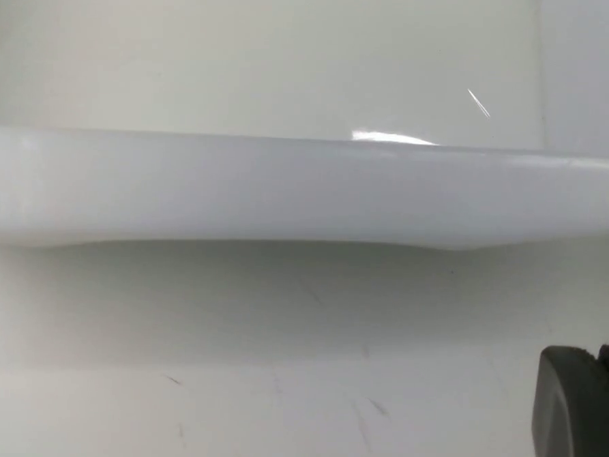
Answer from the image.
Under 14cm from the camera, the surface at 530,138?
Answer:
no
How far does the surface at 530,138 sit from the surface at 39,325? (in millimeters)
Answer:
Roughly 275mm.
